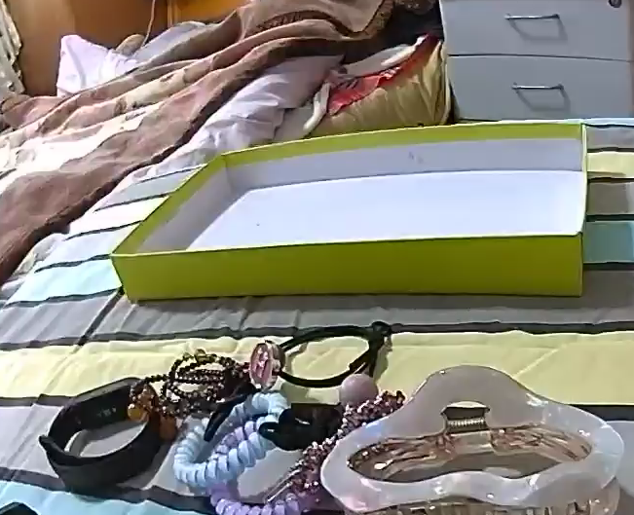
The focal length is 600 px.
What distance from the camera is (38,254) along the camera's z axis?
70.0 centimetres

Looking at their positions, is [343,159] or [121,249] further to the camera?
[343,159]

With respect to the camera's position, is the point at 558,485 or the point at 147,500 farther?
the point at 147,500

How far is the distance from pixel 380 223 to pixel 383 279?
7.8 cm

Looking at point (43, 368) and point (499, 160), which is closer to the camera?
point (43, 368)

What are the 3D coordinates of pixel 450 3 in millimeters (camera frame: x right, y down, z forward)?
(223, -500, 1072)

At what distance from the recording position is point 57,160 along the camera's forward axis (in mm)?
1135

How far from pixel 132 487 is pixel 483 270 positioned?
0.185 metres

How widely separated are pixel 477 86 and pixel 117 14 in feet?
5.406

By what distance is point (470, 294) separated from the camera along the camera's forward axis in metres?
0.281

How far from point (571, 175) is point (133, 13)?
89.11 inches

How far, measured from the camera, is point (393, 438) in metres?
0.180

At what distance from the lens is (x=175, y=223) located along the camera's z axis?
425 millimetres

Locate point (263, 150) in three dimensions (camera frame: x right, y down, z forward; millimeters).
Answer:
(-44, -83, 460)

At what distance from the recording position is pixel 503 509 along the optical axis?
14.5 centimetres

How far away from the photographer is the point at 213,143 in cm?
84.4

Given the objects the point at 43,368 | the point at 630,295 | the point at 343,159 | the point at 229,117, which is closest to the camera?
the point at 630,295

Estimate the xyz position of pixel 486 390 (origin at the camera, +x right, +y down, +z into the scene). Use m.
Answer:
(0.051, 0.041, 0.175)

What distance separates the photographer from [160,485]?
23.3cm

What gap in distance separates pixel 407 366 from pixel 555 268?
0.081 m

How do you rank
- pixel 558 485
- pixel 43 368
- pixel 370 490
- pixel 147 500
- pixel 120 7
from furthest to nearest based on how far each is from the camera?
1. pixel 120 7
2. pixel 43 368
3. pixel 147 500
4. pixel 370 490
5. pixel 558 485

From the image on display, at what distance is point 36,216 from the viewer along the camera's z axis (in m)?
0.785

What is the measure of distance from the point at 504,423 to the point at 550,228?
6.87 inches
